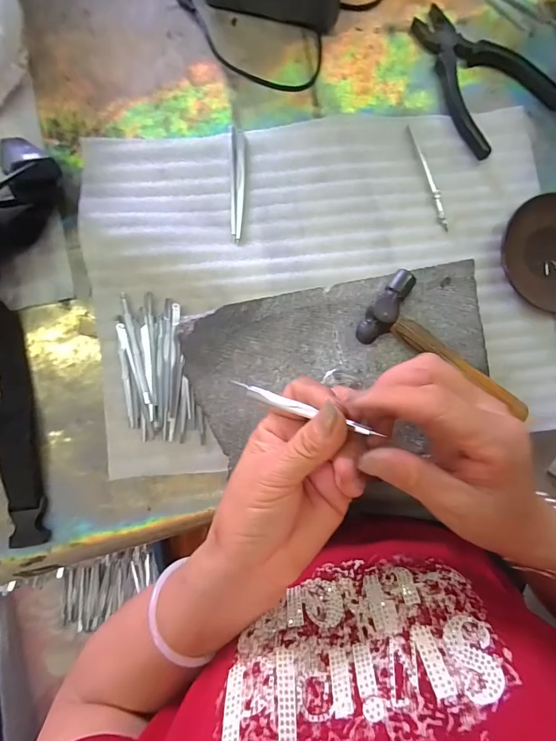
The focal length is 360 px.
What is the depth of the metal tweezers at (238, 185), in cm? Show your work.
Opposite edges: (239, 128), (238, 243)
Actual size across the line of sight ≈ 10.9 cm
Apparent size = √((239 - 238)² + (243 - 128)²) = 115 px
Depth = focal length · actual size / apparent size = 360 · 10.9 / 115 = 34.1 cm
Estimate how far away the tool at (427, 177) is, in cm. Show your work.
Opposite edges: (409, 125), (446, 232)
Actual size across the line of sight ≈ 11.0 cm
Apparent size = √((446 - 409)² + (232 - 125)²) = 113 px
Depth = focal length · actual size / apparent size = 360 · 11.0 / 113 = 35.0 cm
